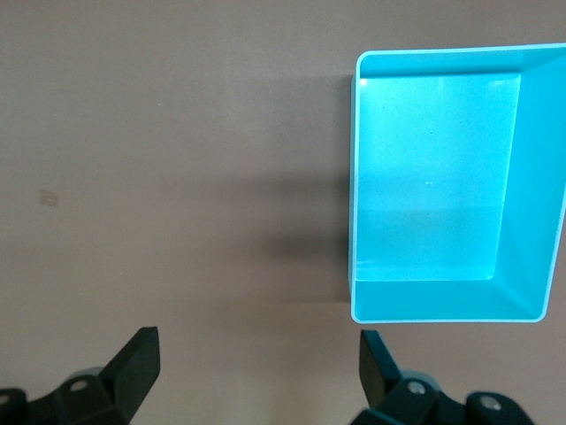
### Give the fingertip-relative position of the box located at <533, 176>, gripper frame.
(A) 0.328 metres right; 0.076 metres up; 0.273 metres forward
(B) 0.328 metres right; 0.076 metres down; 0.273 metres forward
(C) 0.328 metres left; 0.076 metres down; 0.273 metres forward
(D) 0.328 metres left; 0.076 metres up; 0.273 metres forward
A

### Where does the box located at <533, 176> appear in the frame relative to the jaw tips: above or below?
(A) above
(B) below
A

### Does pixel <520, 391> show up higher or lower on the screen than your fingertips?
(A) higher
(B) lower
B

